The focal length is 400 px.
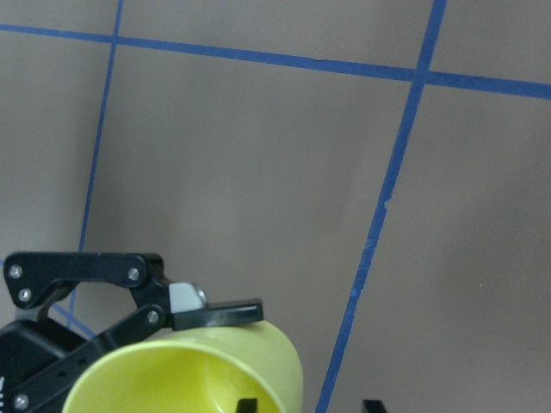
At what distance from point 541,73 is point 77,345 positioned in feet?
1.051

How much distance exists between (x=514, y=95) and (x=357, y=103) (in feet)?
0.379

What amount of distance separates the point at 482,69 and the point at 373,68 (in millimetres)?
83

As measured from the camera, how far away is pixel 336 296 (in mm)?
354

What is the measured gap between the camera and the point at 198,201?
44.1 centimetres

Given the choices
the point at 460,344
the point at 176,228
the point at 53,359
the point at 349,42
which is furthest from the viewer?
the point at 176,228

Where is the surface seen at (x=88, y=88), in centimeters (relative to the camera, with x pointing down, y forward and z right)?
(-16.2, 54.9, -25.9)

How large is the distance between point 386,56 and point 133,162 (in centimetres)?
32.9

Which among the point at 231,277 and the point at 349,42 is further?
the point at 231,277

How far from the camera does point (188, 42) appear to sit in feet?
1.458

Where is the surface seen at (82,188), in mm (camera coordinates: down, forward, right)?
(-23, 562, -274)

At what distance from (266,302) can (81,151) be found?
1.175ft

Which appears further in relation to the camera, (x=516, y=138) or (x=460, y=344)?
(x=460, y=344)

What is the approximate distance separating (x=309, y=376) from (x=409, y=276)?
13.7 cm

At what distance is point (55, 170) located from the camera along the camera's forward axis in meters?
0.597

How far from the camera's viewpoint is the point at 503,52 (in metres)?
0.281

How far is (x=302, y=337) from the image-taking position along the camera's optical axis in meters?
0.373

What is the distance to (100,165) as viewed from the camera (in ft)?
1.762

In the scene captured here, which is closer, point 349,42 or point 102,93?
point 349,42

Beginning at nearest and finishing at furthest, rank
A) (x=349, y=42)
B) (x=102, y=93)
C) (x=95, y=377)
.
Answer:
(x=95, y=377) → (x=349, y=42) → (x=102, y=93)

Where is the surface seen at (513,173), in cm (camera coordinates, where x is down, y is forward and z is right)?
(-2.2, 27.9, 16.8)

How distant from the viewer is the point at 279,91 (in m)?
0.382

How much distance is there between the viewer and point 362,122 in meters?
0.338
